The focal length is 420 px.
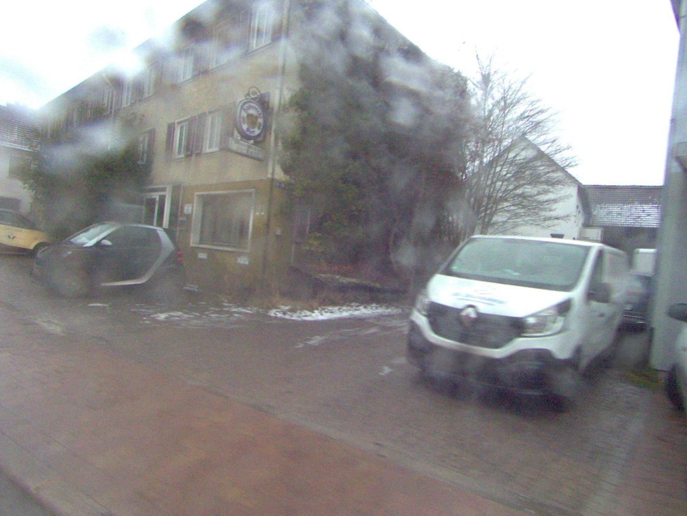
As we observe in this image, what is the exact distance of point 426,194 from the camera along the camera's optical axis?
11.6 meters

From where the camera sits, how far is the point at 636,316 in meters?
9.78

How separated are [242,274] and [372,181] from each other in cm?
474

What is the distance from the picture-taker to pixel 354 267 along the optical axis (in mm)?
12508

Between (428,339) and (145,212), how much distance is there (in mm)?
13017

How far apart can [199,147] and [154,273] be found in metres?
5.45

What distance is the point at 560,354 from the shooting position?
411 centimetres

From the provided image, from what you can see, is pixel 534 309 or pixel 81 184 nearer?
pixel 534 309

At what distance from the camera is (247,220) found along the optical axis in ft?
39.4

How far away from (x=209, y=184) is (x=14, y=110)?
104 ft

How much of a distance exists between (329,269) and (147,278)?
442 cm

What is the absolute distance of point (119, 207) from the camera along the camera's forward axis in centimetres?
1519

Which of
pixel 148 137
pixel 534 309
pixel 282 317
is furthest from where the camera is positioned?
pixel 148 137

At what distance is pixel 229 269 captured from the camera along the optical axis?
460 inches

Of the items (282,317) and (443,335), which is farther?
(282,317)

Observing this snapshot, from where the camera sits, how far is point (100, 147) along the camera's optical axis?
13886 mm

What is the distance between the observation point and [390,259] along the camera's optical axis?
1301 cm

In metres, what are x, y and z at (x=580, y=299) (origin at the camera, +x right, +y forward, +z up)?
(2.55, 4.45, -0.43)

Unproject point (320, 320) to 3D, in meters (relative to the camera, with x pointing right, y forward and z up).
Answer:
(-0.49, 8.92, -1.26)

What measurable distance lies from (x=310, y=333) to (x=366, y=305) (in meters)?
3.28

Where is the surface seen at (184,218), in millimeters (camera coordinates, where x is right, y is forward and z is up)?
(-5070, 13863, 1225)

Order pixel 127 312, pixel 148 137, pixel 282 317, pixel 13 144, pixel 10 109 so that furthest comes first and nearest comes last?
pixel 10 109 → pixel 13 144 → pixel 148 137 → pixel 282 317 → pixel 127 312

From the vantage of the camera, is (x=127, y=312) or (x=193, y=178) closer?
(x=127, y=312)
